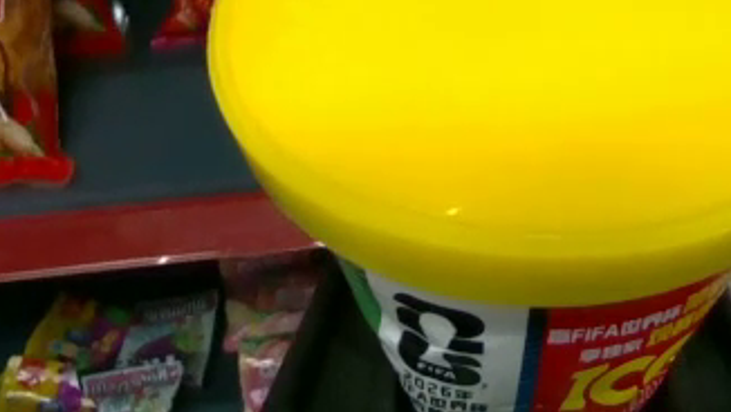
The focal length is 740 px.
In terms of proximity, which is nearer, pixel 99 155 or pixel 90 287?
pixel 99 155

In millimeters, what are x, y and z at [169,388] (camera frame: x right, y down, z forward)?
(-208, 199, 807)

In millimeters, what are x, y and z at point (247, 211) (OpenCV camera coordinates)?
(-68, 4, 447)

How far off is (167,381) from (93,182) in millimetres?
399

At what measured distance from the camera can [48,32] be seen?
52.5 centimetres

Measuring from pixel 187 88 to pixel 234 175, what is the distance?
0.11 meters

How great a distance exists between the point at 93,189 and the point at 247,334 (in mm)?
408

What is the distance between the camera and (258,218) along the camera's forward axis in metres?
0.45

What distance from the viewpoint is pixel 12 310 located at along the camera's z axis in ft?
3.06

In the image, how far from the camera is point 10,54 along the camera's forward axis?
485 mm

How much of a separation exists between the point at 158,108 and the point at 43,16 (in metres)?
0.09

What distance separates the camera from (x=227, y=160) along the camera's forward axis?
1.554 ft

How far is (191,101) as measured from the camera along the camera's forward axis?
52.9 cm

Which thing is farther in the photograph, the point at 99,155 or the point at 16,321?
the point at 16,321

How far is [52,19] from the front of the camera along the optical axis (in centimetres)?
53.5

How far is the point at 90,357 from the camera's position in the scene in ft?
2.84

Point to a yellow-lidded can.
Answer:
(537, 43)
